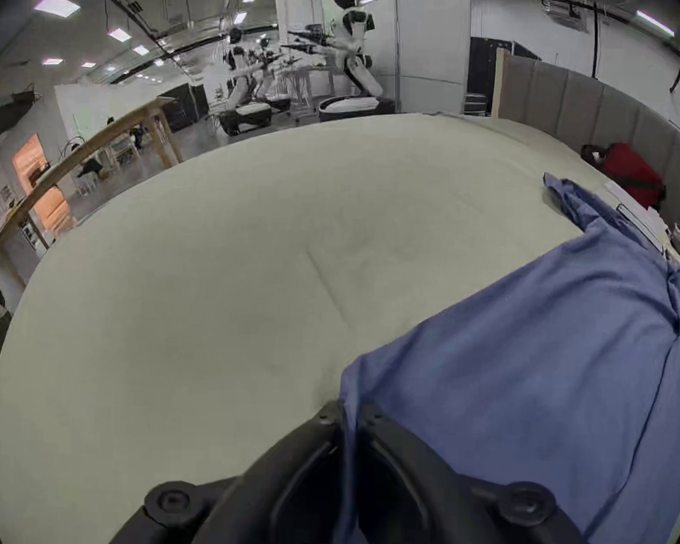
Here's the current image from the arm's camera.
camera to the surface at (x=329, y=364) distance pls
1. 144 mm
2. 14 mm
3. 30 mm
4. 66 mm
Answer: 1. 144 mm
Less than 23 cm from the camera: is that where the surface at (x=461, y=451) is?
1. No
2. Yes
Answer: 2. Yes
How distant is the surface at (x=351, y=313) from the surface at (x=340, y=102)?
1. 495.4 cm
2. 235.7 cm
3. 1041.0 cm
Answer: 2. 235.7 cm
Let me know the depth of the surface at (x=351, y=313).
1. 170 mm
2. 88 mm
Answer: 1. 170 mm
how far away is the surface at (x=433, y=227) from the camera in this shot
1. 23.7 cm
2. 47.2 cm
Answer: 1. 23.7 cm
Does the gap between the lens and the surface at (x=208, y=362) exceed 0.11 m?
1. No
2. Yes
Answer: 2. Yes
